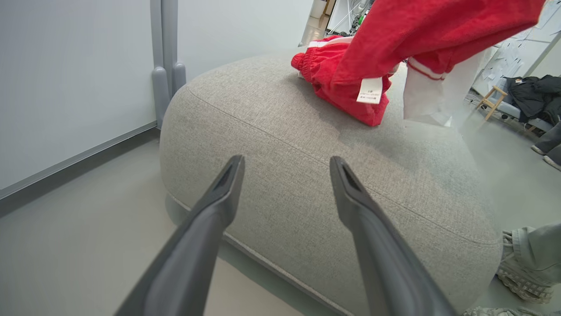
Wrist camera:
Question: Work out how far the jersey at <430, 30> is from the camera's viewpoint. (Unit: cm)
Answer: 20.7 centimetres

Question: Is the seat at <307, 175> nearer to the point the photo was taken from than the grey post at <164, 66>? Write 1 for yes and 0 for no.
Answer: 1

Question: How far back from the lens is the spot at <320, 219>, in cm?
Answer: 27.3 centimetres

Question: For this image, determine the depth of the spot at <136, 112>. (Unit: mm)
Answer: 553 millimetres

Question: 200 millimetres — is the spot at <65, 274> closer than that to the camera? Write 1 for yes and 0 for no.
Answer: 0

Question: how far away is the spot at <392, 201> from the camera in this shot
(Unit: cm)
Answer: 25.8 centimetres

